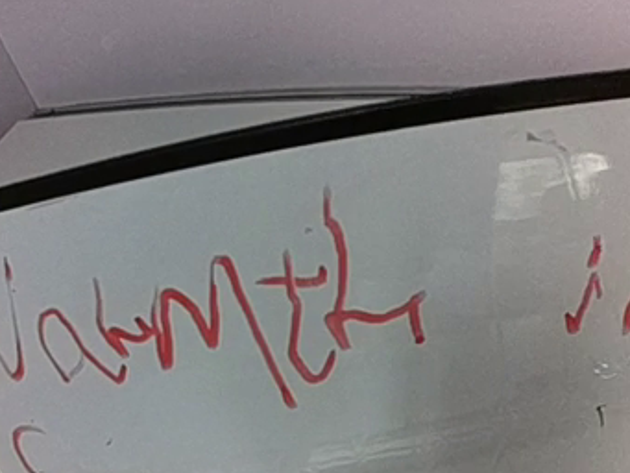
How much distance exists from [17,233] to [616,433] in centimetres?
16.4

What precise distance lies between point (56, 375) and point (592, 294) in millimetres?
141

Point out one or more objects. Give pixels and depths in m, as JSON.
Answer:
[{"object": "whiteboard", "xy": [483, 451], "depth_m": 0.158}]

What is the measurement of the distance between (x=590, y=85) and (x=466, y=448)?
0.313ft

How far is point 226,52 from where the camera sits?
2.029 ft

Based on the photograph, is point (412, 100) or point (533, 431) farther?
point (533, 431)

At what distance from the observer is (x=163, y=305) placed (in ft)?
0.497

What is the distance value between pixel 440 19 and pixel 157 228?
17.45 inches

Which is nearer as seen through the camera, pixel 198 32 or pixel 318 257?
pixel 318 257

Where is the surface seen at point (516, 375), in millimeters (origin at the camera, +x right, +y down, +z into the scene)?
(49, 33, 148)

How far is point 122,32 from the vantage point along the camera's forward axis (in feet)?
2.090

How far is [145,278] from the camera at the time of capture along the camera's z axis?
14.9 cm

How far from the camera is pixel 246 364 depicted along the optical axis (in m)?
0.155

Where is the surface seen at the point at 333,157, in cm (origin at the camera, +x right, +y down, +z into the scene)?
(0.4, -1.6, 13.3)

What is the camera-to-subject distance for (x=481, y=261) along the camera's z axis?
13.8 cm

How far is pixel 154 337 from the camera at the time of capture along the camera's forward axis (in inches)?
6.11

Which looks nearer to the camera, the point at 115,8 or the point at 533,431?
the point at 533,431

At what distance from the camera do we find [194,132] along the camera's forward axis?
0.569 metres
